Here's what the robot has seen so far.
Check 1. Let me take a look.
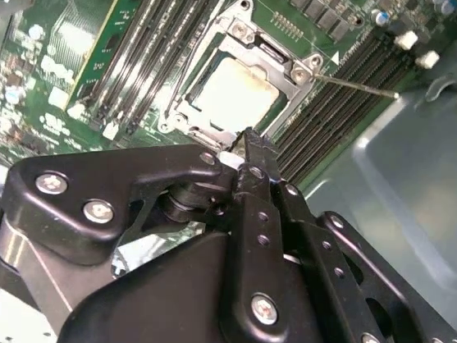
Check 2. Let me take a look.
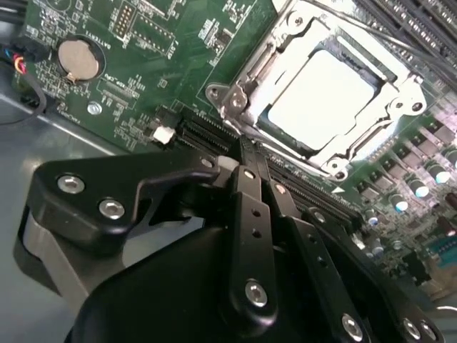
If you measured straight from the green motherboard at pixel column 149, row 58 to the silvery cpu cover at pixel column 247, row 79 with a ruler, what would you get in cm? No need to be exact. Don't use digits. Five centimetres.
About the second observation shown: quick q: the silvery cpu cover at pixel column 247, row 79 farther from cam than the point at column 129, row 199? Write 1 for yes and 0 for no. 1
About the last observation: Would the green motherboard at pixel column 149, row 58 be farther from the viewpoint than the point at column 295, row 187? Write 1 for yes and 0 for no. 0
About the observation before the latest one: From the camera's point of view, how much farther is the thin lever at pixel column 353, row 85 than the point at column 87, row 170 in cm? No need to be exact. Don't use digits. Thirteen centimetres.
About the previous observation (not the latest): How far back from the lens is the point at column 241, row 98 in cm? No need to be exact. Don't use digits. Twenty-one centimetres.
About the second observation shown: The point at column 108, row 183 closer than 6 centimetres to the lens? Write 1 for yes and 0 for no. 0
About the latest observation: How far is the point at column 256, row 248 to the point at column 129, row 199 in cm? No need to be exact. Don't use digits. Four centimetres.
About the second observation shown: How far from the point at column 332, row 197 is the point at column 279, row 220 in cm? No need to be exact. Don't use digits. Ten centimetres.
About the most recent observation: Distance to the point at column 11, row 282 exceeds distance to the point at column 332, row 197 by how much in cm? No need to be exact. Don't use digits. Seven centimetres.
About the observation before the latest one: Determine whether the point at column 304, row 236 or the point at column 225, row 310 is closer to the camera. The point at column 225, row 310.
